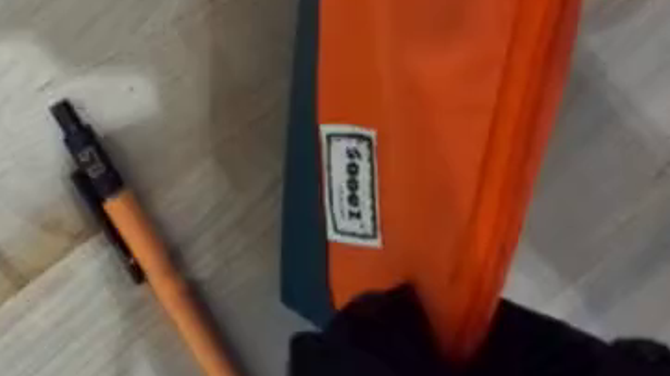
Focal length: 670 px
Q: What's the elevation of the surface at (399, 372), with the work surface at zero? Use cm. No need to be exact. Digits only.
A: 13
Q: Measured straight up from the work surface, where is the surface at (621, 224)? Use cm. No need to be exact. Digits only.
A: 0
